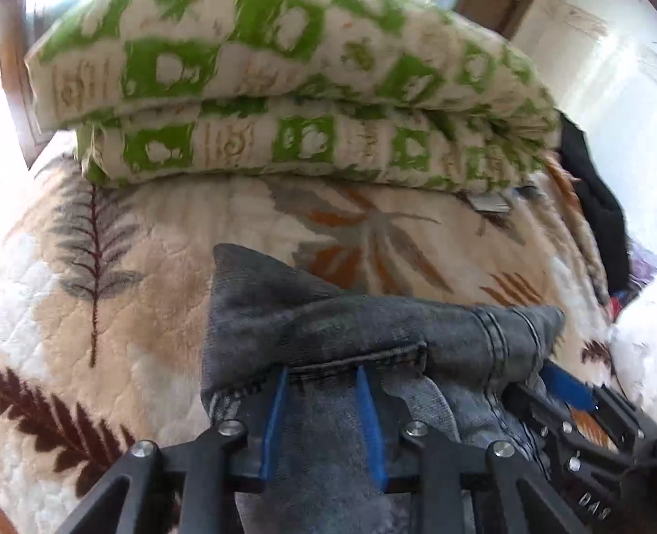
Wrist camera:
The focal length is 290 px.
The actual distance between the surface at (378, 228) and the surface at (389, 331) is close to 11.8 centimetres.
The surface at (272, 447) lies at roughly 7.1 centimetres from the camera.
Of the surface at (378, 228) and the surface at (273, 310), the one nearer the lens is the surface at (273, 310).
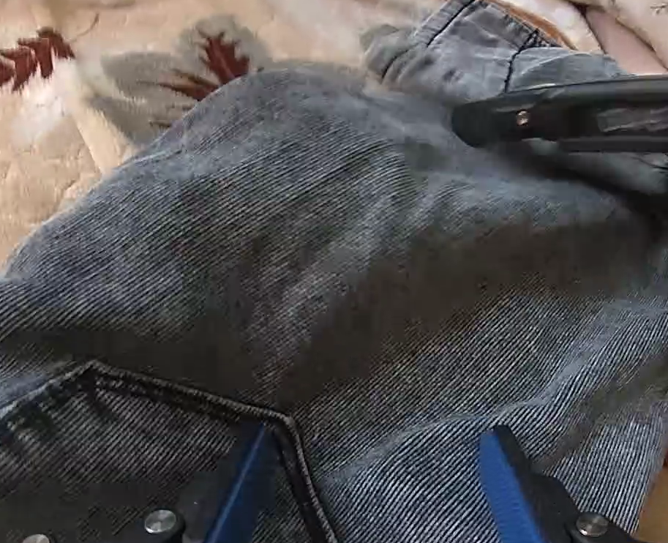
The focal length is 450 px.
The actual distance between the surface at (263, 372) and the surface at (167, 296) is close to 3.3 centimetres.
The surface at (167, 296) lies at roughly 11.0 centimetres from the camera.
Of the surface at (460, 489) and the surface at (148, 45), the one nearer the lens is the surface at (460, 489).
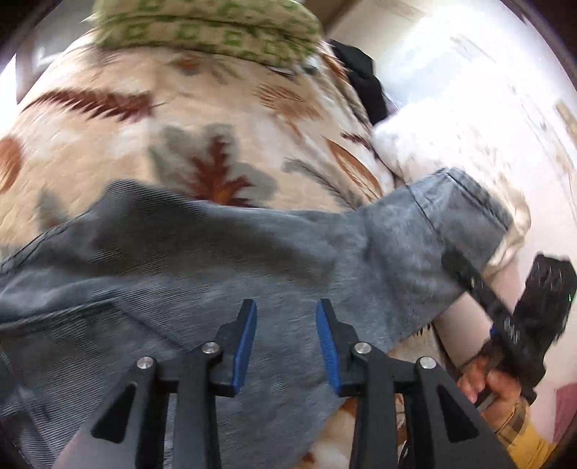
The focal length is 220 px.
The actual distance between the surface at (361, 188) and the surface at (162, 379) is close to 36.9 centimetres.
The surface at (110, 146) lies at roughly 14.2 centimetres from the camera.
Of the surface at (278, 394) and the surface at (238, 324), the one nearer the lens is the surface at (238, 324).
